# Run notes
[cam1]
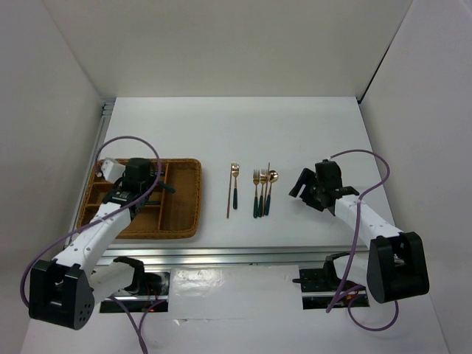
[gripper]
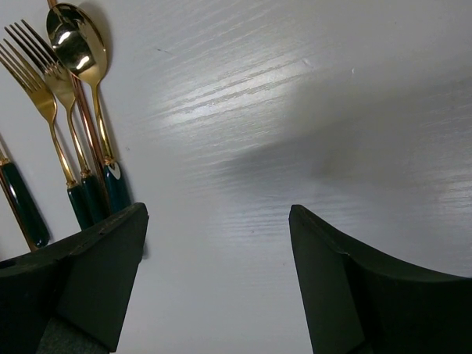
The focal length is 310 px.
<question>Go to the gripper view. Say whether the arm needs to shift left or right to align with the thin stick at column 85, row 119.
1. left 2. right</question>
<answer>1</answer>
